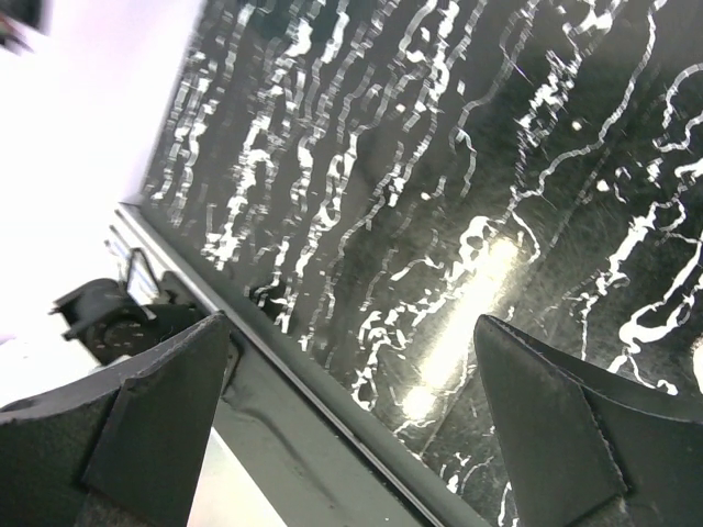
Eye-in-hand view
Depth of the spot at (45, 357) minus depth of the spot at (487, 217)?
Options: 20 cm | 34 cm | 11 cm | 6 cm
6 cm
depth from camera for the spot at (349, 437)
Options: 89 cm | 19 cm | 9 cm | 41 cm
41 cm
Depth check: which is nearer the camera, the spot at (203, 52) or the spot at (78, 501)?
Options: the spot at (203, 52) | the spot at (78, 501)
the spot at (78, 501)
